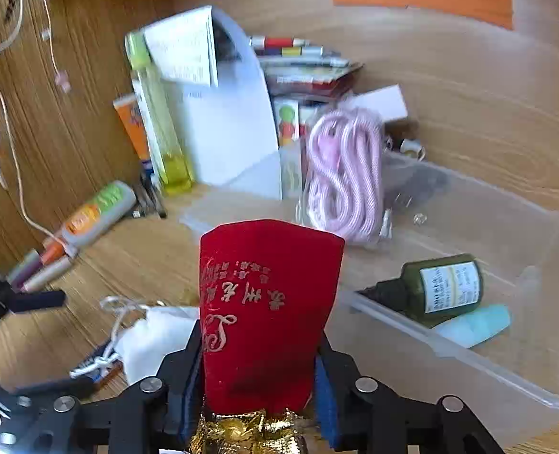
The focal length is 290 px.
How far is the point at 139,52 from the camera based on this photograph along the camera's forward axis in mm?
261

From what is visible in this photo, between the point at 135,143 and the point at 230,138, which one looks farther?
the point at 135,143

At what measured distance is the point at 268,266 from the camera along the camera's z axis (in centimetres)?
8.7

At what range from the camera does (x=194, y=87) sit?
301mm

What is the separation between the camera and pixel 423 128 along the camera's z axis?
1.014ft

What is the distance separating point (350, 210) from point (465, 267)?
102 millimetres

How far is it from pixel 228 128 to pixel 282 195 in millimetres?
95

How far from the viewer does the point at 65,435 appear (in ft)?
0.14

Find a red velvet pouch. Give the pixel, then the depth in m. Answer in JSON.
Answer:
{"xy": [270, 303], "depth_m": 0.085}

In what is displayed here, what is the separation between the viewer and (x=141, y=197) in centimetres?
35.4

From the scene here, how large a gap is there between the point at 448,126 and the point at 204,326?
0.34 metres

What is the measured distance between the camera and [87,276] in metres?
0.26

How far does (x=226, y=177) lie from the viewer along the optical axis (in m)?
0.36

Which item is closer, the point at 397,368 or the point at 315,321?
the point at 315,321

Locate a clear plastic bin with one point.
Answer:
(451, 350)

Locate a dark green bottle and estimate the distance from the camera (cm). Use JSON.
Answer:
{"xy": [437, 286], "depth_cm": 16.1}

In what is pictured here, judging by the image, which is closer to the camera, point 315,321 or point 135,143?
point 315,321

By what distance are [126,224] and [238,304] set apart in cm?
30.5

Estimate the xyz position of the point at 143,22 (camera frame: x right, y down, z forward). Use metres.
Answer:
(-0.192, -0.317, 0.329)

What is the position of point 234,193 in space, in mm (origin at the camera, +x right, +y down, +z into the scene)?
(-35, -26, 228)

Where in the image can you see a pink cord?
(346, 179)
